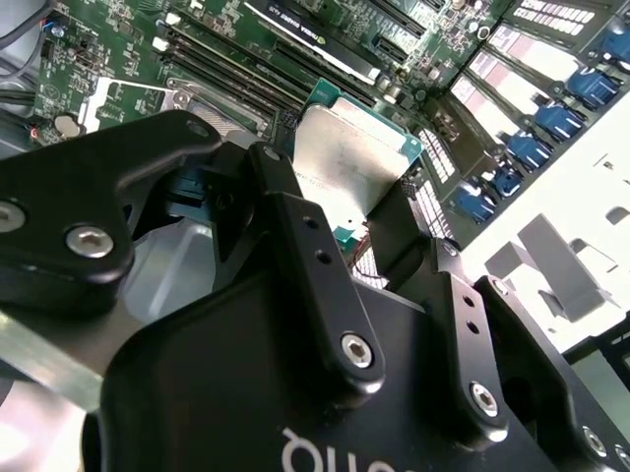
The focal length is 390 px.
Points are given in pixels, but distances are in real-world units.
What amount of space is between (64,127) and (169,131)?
0.976ft

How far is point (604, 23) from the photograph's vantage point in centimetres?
18.3

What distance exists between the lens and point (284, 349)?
0.231 ft

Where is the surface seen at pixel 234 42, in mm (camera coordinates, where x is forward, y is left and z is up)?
(292, 59, 145)

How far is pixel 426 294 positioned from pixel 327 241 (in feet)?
0.12

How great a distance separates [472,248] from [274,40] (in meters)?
0.21

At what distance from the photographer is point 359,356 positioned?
0.07 meters

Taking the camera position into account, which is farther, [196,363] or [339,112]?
[339,112]

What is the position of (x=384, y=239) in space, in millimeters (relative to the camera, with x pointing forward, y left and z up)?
(149, -27, -2)

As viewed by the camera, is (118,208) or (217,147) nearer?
(118,208)

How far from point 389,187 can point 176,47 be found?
8.87 inches

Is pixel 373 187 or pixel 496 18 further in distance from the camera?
pixel 496 18

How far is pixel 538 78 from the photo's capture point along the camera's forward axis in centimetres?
21.6

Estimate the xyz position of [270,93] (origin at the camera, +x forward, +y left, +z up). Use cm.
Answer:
(31.3, 3.4, 11.3)

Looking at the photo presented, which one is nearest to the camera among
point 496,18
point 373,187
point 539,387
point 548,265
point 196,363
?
point 196,363

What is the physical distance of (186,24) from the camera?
0.28 m

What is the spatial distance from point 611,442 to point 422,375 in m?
0.05

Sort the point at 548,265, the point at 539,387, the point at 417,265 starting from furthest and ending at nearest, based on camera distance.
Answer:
the point at 548,265
the point at 417,265
the point at 539,387

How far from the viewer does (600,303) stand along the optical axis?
0.28 m

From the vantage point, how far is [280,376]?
0.216 ft

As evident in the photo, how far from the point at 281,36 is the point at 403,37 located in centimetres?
9.0

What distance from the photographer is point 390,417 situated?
69 millimetres

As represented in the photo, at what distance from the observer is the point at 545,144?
0.666ft
